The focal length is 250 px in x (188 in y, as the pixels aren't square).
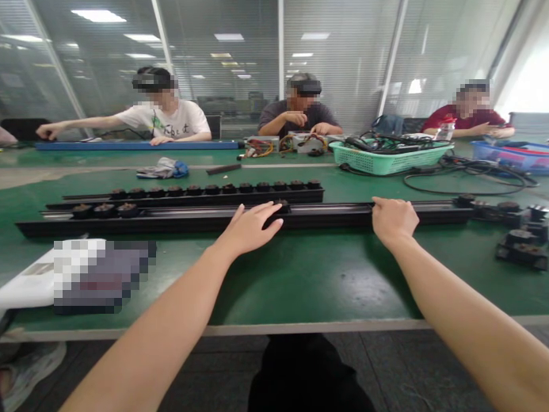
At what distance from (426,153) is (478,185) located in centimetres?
24.3

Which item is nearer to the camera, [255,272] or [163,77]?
[255,272]

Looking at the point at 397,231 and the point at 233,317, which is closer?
the point at 233,317

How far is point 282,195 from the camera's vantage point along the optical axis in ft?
2.01

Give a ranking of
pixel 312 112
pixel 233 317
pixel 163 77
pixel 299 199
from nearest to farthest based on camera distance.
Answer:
pixel 233 317, pixel 299 199, pixel 163 77, pixel 312 112

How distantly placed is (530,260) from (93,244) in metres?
0.70

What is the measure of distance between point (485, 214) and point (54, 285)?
724mm

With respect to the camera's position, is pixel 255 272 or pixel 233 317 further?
pixel 255 272

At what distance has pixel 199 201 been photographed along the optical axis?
23.15 inches

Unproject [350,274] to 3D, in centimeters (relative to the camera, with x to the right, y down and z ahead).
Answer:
(11.3, 13.6, 36.7)

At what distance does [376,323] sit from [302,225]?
25.0 centimetres

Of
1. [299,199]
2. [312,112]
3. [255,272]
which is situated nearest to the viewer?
[255,272]

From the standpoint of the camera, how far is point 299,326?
280mm

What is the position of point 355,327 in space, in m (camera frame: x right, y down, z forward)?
(0.092, 0.182, 0.279)

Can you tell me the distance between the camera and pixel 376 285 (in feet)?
1.15

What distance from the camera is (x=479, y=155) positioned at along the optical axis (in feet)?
3.25

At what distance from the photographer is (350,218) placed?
1.723ft

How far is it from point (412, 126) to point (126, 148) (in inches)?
96.10

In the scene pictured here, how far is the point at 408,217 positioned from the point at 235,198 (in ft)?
1.23

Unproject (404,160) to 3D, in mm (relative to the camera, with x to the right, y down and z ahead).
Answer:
(461, -216, 866)

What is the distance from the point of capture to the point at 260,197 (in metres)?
0.61

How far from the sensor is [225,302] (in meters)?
0.31

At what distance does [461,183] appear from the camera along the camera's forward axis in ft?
2.54
